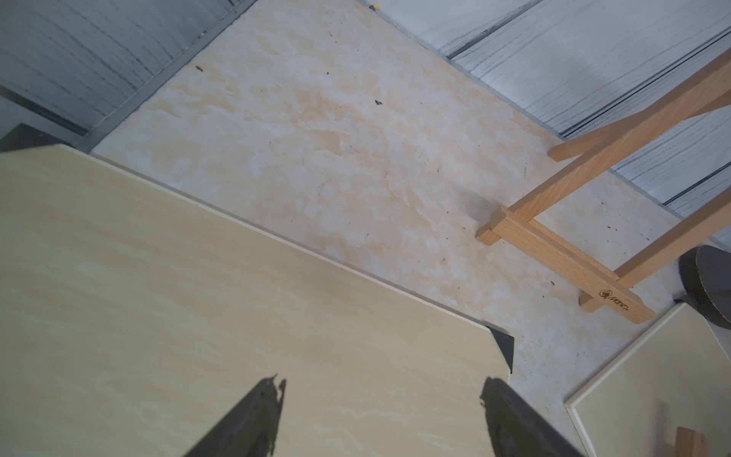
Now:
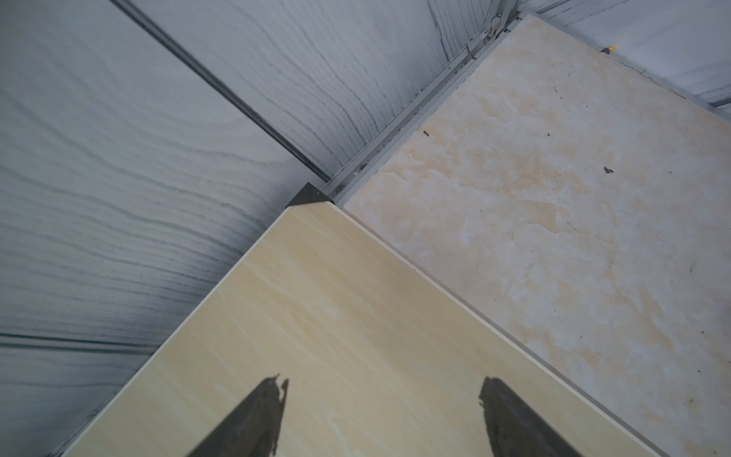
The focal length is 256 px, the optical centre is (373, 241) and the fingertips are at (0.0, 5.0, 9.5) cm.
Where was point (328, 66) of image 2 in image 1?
out of view
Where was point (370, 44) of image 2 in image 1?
out of view
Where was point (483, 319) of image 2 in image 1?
[282, 238]
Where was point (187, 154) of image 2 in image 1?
out of view
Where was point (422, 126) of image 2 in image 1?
[193, 61]
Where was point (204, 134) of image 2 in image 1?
out of view
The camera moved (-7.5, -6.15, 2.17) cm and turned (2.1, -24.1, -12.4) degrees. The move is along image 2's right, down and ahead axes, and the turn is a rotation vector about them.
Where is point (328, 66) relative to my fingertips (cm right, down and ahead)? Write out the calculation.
Match in image 1: out of view, so can't triangulate
Estimated depth ≈ 21.1 cm
Right of the camera ≈ -3.8 cm
Down from the camera ≈ -13.6 cm
From the fingertips = (right, down, depth) − fingertips = (-3.8, -13.6, 21.1) − (0.0, 5.0, 9.5) = (-3.8, -18.6, 11.6) cm
Between the fingers? no
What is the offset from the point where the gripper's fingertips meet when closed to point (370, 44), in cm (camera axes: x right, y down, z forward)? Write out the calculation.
Match in image 1: out of view, so can't triangulate
Estimated depth ≈ 23.4 cm
Right of the camera ≈ -0.4 cm
Down from the camera ≈ -16.9 cm
From the fingertips = (right, down, depth) − fingertips = (-0.4, -16.9, 23.4) − (0.0, 5.0, 9.5) = (-0.4, -21.9, 13.9) cm
Between the fingers? no
